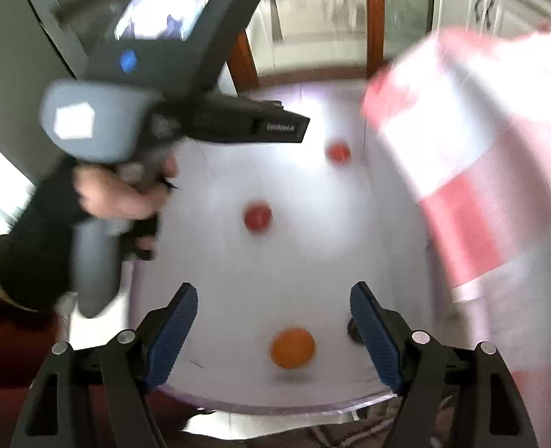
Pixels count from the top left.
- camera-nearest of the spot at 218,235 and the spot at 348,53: the spot at 218,235
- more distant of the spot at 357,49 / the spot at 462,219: the spot at 357,49
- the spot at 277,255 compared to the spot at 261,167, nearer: the spot at 277,255
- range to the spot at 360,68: 126.4 cm
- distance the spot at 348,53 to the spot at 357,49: 10.2 cm
